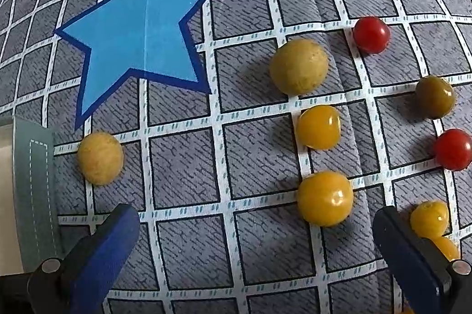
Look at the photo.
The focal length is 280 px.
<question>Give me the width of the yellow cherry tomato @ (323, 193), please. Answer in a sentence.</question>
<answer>A grasp on the yellow cherry tomato @ (323, 193) requires a jaw opening of about 0.024 metres.</answer>
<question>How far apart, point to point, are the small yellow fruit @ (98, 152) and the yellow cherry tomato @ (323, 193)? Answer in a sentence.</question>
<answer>From the small yellow fruit @ (98, 152) to the yellow cherry tomato @ (323, 193) it is 0.103 metres.</answer>
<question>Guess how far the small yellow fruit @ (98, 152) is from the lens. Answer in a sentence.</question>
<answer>The camera sees the small yellow fruit @ (98, 152) at a depth of 0.117 metres.</answer>
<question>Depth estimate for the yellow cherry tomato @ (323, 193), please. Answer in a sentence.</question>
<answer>Along the camera's viewing axis, the yellow cherry tomato @ (323, 193) is 0.108 metres out.</answer>
